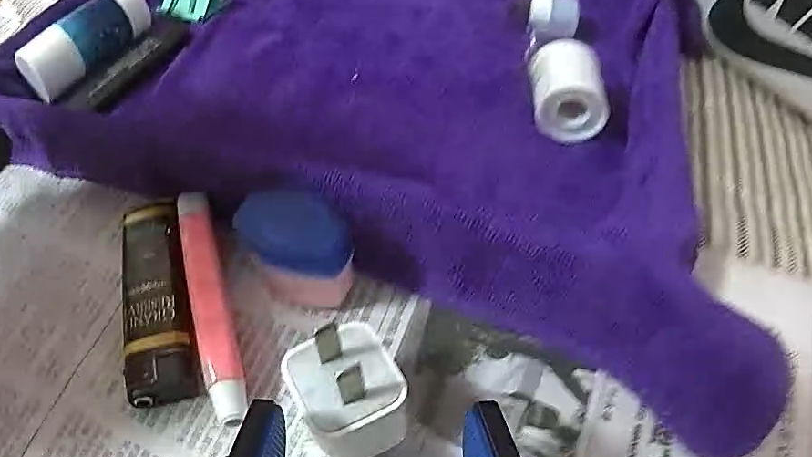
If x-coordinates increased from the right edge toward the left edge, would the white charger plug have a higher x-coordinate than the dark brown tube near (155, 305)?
no

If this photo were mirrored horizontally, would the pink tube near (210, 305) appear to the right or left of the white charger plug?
right

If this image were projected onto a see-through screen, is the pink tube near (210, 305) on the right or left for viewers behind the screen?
right

